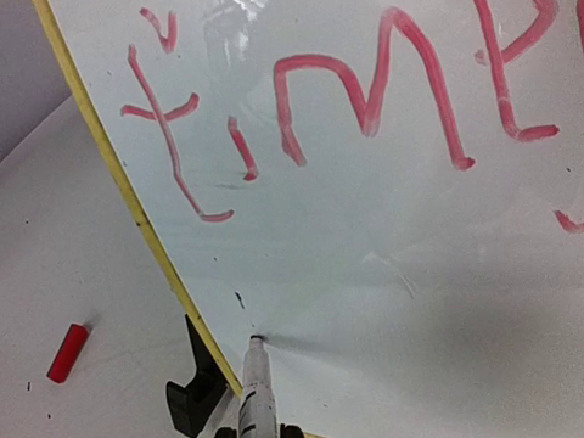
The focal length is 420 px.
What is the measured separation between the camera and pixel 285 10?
0.071 m

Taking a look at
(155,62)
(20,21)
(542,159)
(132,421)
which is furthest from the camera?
(20,21)

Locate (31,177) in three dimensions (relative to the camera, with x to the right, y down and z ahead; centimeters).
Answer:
(-28.0, -4.7, 39.0)

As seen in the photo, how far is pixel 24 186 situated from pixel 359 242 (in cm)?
41.6

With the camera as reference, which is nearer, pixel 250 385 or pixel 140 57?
pixel 140 57

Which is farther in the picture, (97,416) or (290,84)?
(97,416)

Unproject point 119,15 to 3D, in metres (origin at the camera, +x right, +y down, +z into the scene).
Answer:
(-0.039, -0.048, 0.084)

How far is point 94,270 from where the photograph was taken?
0.931 feet

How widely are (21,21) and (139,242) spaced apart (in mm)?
355

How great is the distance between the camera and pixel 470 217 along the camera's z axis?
0.081 meters

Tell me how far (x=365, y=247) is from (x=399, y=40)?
1.91 inches

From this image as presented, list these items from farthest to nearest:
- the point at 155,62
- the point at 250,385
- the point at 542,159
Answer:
the point at 250,385, the point at 155,62, the point at 542,159

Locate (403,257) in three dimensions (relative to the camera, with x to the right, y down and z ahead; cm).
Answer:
(2.6, 0.9, 9.5)

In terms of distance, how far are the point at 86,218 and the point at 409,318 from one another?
0.296 meters

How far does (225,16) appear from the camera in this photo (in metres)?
0.076

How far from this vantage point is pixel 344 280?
0.107 metres

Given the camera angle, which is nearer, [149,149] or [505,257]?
[505,257]

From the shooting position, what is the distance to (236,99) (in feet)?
0.285

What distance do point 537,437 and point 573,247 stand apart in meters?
0.085

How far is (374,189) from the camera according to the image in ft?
0.285

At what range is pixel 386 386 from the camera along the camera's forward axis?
0.129 m

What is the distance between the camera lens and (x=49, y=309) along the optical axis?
27.4 cm
